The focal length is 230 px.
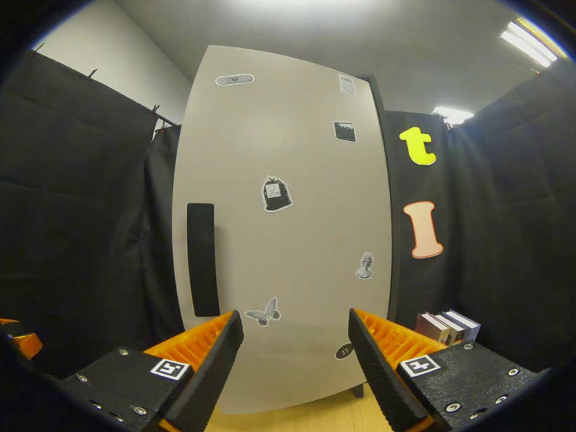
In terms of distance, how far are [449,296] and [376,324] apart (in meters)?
0.832

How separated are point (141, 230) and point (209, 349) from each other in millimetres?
549

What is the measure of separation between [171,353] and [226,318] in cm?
5.8

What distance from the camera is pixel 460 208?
0.687 metres

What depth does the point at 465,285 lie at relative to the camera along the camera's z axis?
24.89 inches

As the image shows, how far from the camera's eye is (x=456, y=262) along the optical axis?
2.197 ft

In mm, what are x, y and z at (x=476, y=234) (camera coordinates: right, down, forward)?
(753, 87, 648)

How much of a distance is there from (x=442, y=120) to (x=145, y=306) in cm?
136.6

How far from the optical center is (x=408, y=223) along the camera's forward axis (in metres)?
0.709

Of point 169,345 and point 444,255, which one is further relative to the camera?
point 444,255

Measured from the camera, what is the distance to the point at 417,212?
0.706 m

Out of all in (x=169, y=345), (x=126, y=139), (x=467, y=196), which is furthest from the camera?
(x=467, y=196)

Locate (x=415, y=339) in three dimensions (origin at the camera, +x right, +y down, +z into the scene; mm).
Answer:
(67, 75, 86)

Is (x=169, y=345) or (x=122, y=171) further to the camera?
(x=122, y=171)

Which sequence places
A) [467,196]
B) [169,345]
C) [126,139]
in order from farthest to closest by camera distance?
1. [467,196]
2. [126,139]
3. [169,345]

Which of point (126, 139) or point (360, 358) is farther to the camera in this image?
point (126, 139)

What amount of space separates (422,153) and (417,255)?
0.446 metres

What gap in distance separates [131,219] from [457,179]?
3.739ft

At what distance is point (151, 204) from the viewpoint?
21.10 inches

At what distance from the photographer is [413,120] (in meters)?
0.761

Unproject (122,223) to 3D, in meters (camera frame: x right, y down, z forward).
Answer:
(-0.430, 0.023, 0.461)

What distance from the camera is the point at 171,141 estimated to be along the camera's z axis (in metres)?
0.570

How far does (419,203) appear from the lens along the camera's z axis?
2.329ft
